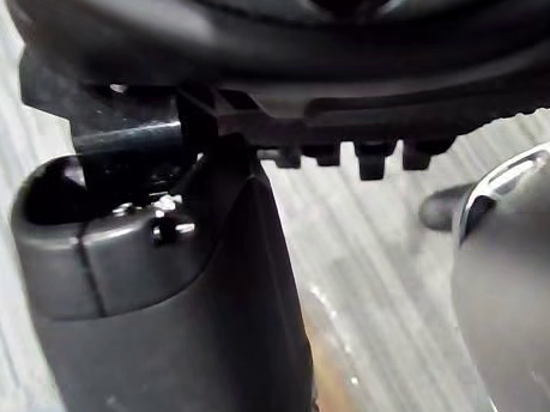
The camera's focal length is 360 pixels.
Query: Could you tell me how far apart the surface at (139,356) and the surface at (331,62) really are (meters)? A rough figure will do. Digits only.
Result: 0.05
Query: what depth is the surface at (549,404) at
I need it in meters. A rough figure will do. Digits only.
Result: 0.12
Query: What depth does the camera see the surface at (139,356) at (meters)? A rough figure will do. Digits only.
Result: 0.05
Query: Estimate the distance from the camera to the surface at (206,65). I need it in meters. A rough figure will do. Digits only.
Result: 0.05
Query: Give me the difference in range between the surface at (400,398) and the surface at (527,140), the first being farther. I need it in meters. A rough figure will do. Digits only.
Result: 0.10
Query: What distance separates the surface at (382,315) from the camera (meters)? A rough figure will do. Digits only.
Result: 0.62
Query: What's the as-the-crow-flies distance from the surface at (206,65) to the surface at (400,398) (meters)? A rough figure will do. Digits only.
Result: 0.72
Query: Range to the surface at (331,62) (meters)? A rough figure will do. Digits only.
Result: 0.05
